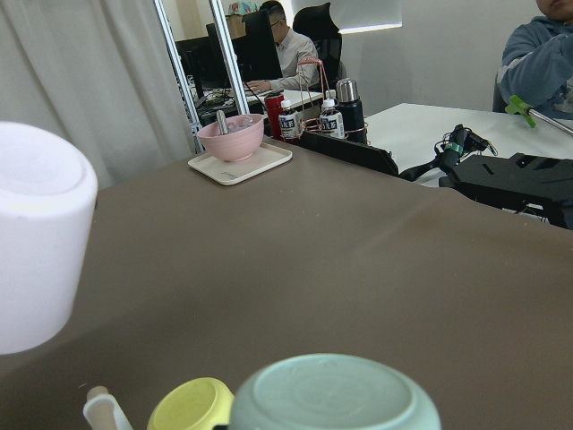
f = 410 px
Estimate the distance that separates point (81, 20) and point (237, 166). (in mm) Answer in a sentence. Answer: Taking depth into account, point (81, 20) and point (237, 166) are 956 mm apart.
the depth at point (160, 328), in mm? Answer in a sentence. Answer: Point (160, 328) appears at a camera distance of 607 mm.
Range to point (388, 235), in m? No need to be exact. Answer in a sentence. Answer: Looking through the camera, point (388, 235) is about 0.69 m away.
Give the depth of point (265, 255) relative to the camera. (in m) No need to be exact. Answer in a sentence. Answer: From the viewpoint of this photo, point (265, 255) is 0.72 m away.
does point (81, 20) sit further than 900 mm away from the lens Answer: yes
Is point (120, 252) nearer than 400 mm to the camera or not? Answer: no
